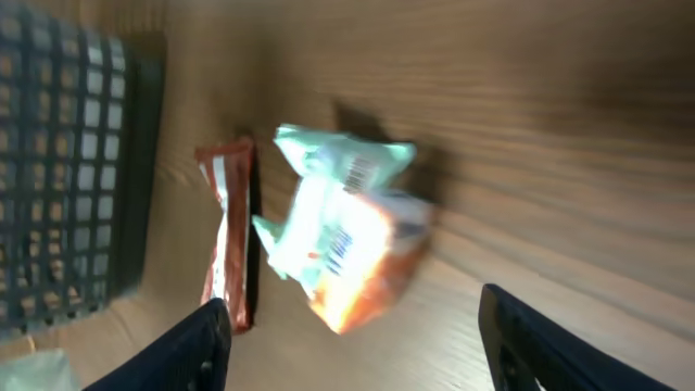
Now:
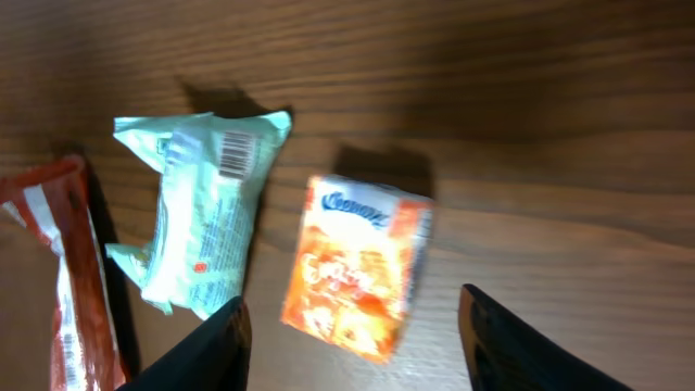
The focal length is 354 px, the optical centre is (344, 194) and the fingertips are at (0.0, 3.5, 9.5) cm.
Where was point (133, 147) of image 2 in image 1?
[285, 152]
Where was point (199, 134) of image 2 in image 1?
[333, 155]
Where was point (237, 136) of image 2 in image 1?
[361, 161]
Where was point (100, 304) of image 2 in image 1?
[241, 254]
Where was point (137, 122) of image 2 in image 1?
[292, 132]
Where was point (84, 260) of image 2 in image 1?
[238, 219]
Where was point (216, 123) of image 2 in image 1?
[348, 146]
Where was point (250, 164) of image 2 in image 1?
[365, 186]
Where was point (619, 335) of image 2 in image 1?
out of view
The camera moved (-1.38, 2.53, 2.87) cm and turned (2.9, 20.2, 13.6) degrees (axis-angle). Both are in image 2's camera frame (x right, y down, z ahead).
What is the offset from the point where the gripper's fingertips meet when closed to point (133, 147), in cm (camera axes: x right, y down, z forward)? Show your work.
Same point in image 1: (285, 152)
Lens distortion: small
With the camera's turn undone = (285, 152) rotated by (-2.9, -20.2, -13.6) degrees = (136, 199)
Parallax in y = 199 − 147 = 52 px
Pixels from centre = 199 − 194 = 5 px
Depth = (focal length × move down − pixels from centre × move ahead) ÷ parallax = (354 × 2.53 − 5 × 2.87) ÷ 52 = (895.62 − 14.35) ÷ 52 = 881.27 ÷ 52 = 16.9 cm
Right of the camera ≈ -10.2 cm
Down from the camera ≈ -2.3 cm
Offset = (right, down, depth) − fingertips = (-10.2, -2.3, 16.9) − (0.0, 3.5, 9.5) = (-10.2, -5.8, 7.4) cm
Between the fingers? no
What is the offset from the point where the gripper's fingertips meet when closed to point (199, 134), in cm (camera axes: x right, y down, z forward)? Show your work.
Same point in image 1: (333, 155)
Lens distortion: small
With the camera's turn undone = (333, 155) rotated by (-2.9, -20.2, -13.6) degrees = (195, 190)
Parallax in y = 190 − 134 = 56 px
Pixels from centre = 190 − 194 = -4 px
Depth = (focal length × move down − pixels from centre × move ahead) ÷ parallax = (354 × 2.53 − (-4) × 2.87) ÷ 56 = (895.62 − (-11.48)) ÷ 56 = 907.1 ÷ 56 = 16.2 cm
Right of the camera = (x − centre x) × depth ÷ focal length = (199 − 344) × 16.2 ÷ 354 = -6.6 cm
Down from the camera = (y − centre y) × depth ÷ focal length = (134 − 194) × 16.2 ÷ 354 = -2.7 cm
Offset = (right, down, depth) − fingertips = (-6.6, -2.7, 16.2) − (0.0, 3.5, 9.5) = (-6.6, -6.2, 6.7) cm
Between the fingers? no
